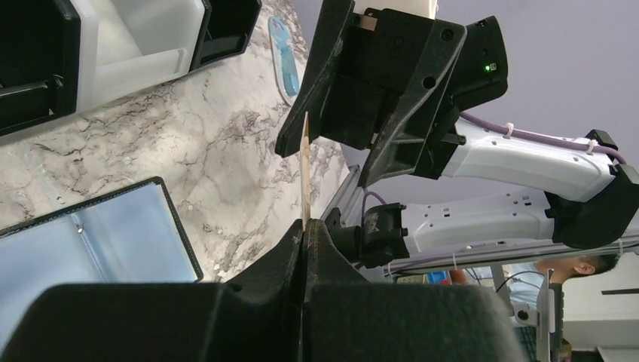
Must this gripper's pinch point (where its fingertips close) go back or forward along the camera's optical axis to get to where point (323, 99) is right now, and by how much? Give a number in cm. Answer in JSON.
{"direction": "forward", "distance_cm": 8.1}

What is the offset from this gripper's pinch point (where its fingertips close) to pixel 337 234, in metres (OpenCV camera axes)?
(0.033, 0.064, 0.397)

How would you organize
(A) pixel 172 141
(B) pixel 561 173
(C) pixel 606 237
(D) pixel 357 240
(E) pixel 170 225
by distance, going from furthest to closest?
(D) pixel 357 240, (C) pixel 606 237, (B) pixel 561 173, (A) pixel 172 141, (E) pixel 170 225

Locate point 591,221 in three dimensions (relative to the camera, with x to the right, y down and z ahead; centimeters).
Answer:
(31.7, 4.3, 38.0)

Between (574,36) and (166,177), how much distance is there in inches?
28.09

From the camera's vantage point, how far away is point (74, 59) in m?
0.186

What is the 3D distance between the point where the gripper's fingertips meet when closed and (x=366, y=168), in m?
0.050

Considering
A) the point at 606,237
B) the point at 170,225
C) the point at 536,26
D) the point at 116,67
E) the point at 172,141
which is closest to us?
the point at 116,67

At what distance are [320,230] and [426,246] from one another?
398 mm

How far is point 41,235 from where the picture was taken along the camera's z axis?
0.671 feet

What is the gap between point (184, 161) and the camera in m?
0.325

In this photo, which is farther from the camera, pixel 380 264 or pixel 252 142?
pixel 380 264

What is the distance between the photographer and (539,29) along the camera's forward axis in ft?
1.961

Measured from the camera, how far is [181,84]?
0.343 metres

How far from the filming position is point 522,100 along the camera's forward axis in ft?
2.128

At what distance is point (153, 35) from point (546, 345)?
0.859 meters

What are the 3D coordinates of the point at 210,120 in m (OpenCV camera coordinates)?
(-0.128, -0.074, 0.373)

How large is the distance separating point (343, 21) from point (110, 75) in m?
0.164

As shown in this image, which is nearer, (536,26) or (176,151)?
(176,151)

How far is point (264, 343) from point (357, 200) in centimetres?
74.3

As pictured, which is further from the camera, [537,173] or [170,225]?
[537,173]

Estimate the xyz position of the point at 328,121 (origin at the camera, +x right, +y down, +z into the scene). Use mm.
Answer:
(5, -51, 259)

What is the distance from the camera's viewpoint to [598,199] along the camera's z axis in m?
0.363

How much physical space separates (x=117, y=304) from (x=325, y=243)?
0.081m

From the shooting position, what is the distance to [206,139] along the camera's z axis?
36.0 cm

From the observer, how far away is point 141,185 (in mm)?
274

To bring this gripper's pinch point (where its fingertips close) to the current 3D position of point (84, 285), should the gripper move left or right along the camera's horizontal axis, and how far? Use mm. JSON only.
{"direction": "left", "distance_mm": 18}
